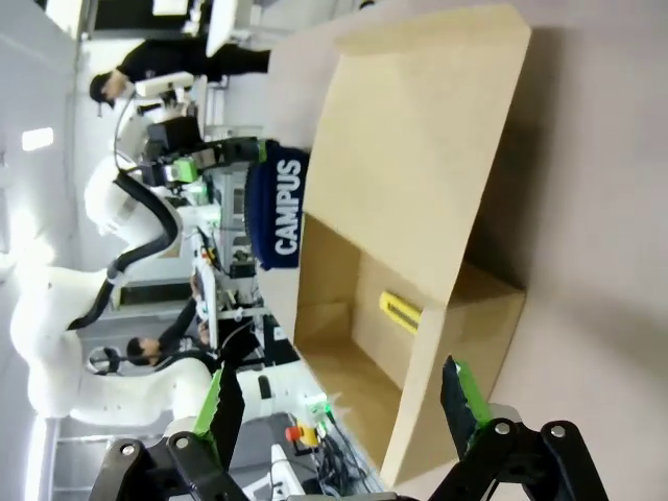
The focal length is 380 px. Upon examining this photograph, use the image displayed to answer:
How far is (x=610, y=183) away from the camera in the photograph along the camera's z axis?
0.196 m

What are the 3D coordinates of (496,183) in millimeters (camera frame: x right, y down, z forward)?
(131, -62, 286)

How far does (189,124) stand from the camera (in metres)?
0.458

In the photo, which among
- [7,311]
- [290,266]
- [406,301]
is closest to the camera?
[406,301]

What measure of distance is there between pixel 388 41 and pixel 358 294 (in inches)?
12.19

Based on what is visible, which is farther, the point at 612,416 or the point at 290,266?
the point at 290,266

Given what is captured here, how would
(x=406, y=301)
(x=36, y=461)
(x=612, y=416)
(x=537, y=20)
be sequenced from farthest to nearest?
(x=36, y=461)
(x=406, y=301)
(x=537, y=20)
(x=612, y=416)

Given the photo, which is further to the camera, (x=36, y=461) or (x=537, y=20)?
(x=36, y=461)

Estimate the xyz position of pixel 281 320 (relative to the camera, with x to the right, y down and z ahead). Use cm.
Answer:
(-11.3, 13.1, 80.6)

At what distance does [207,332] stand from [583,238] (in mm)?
2460

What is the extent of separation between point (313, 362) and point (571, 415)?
0.988 ft

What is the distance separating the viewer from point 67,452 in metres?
2.420

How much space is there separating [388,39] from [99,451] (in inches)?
143.67

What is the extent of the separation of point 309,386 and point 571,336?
0.707 m

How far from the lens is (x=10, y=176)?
2407 millimetres

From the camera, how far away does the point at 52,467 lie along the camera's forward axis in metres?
2.135

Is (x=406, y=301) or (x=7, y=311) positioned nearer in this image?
(x=406, y=301)

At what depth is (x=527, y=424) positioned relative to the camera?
0.262 meters

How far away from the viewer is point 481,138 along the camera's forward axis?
0.683 ft

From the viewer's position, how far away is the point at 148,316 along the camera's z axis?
4974 mm

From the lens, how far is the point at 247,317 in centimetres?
241.9

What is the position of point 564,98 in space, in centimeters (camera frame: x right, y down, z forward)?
(16.2, -11.3, 21.8)

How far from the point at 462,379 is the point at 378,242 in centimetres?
18.1
